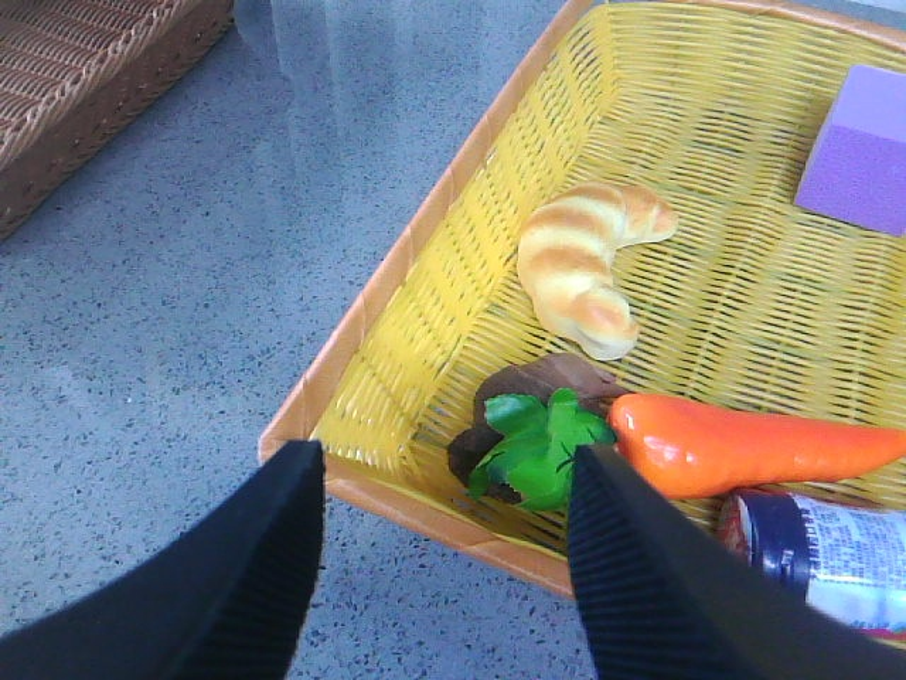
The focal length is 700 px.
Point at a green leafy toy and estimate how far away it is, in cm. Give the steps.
Pixel: (542, 435)
Endpoints: (530, 508), (556, 389)
Size in the image = √((556 - 530)² + (508 - 389)²) = 122 px
Real size ≈ 4.6 cm
Depth = focal length × real size / size in the image = 700 × 4.6 / 122 = 26.4 cm
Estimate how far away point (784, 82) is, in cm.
44.1
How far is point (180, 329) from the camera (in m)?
0.362
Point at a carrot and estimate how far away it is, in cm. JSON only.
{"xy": [694, 449], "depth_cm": 26.4}
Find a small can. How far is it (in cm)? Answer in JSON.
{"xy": [835, 553], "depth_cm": 24.0}
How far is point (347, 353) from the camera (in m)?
0.267
